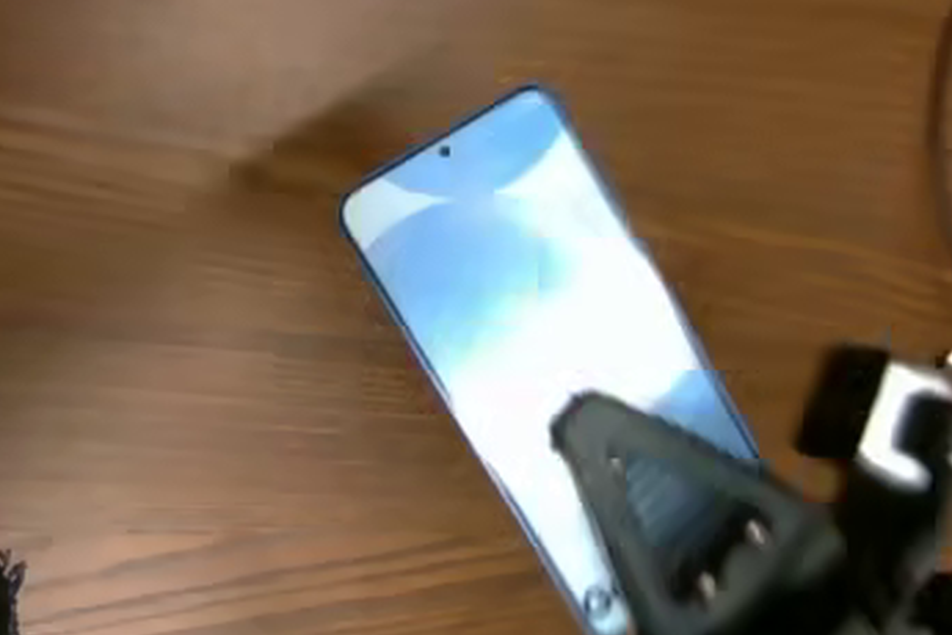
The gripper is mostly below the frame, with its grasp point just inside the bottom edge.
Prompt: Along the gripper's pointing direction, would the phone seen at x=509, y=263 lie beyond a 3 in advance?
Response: Yes

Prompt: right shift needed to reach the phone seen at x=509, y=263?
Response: Yes

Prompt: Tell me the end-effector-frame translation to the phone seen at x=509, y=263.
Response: Right 0.7 in, then down 1.3 in, then forward 6.5 in

